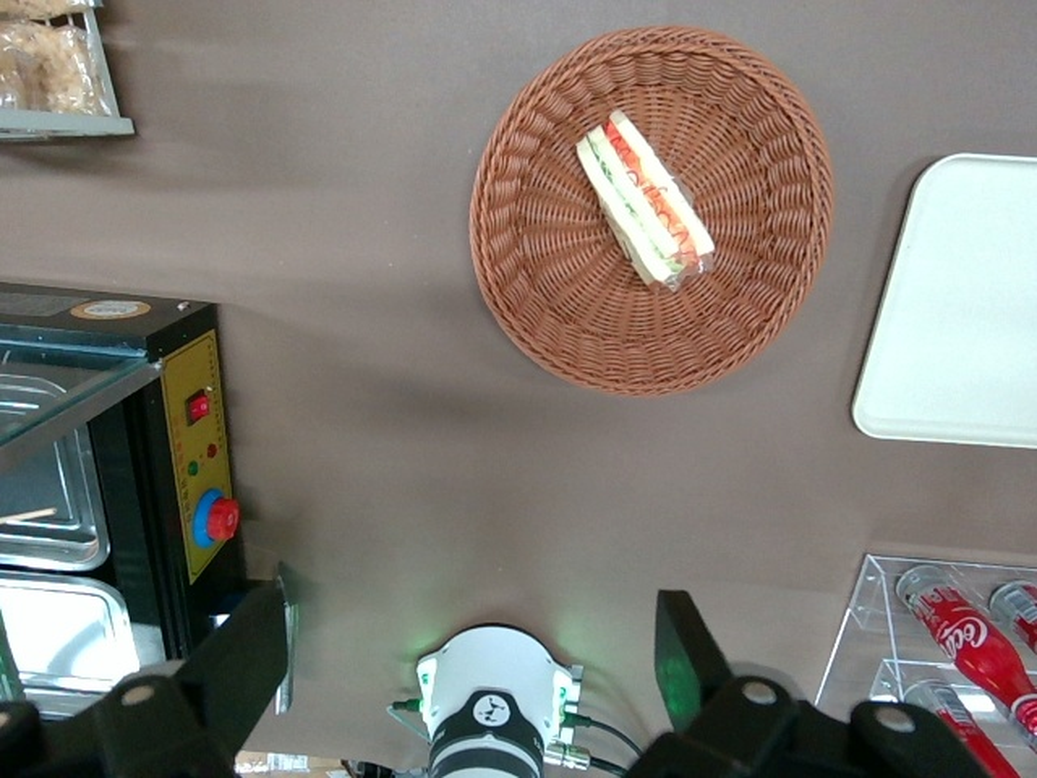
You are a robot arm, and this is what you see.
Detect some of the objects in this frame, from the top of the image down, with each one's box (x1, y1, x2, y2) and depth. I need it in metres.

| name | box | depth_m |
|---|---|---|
| gray rack | [0, 8, 134, 141] | 0.507 |
| packaged bread | [0, 21, 112, 115] | 0.513 |
| brown wicker basket | [470, 28, 833, 395] | 0.527 |
| wrapped sandwich | [577, 110, 715, 290] | 0.460 |
| white tray | [852, 154, 1037, 447] | 0.599 |
| metal tray | [0, 373, 109, 571] | 0.573 |
| clear plastic bin | [815, 554, 1037, 778] | 0.735 |
| red soda bottle | [896, 566, 1037, 750] | 0.583 |
| metal tray | [0, 572, 139, 699] | 0.627 |

